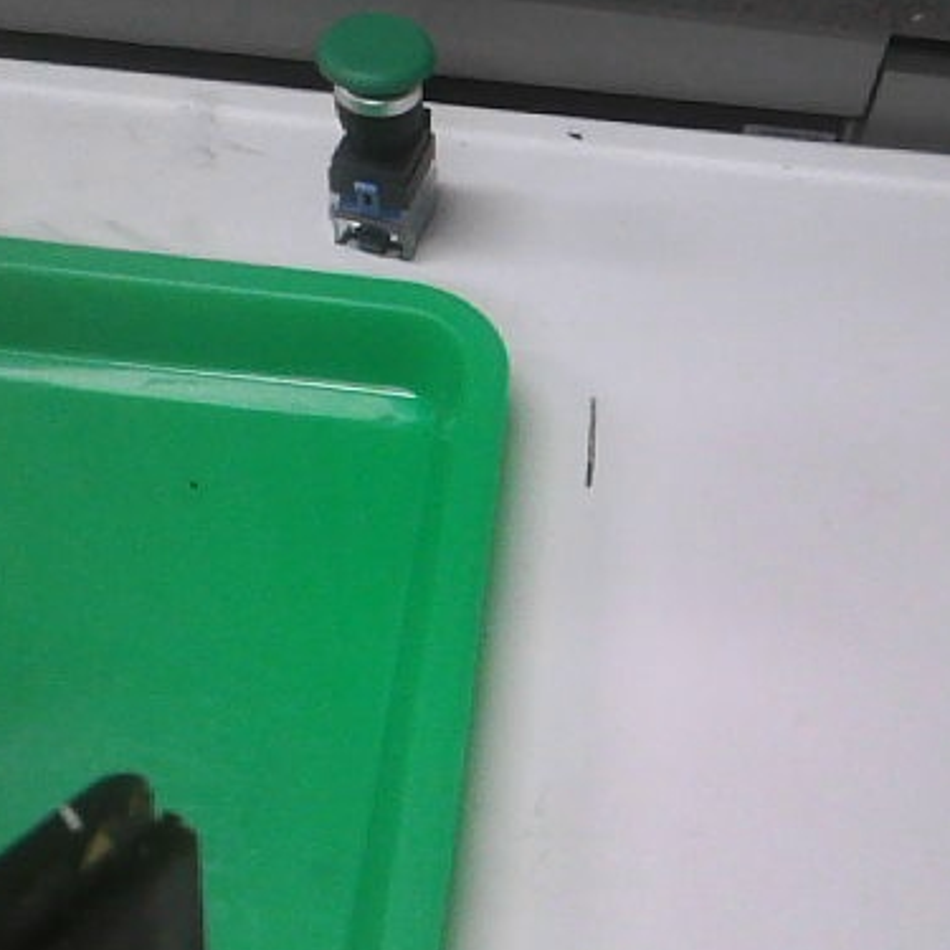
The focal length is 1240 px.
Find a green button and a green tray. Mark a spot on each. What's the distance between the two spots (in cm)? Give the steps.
Green button: pixel (376, 51), depth ≈ 40.6 cm
Green tray: pixel (110, 513), depth ≈ 38.0 cm
Gap across the image ≈ 16.8 cm
Depth gap = 40.6 − 38.0 = 2.6 cm
Total distance = √(gap across the image² + depth gap²) = √(16.8² + 2.6²) = 17.0 cm
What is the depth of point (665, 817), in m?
0.34
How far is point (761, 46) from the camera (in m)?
0.49
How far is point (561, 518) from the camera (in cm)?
39.6
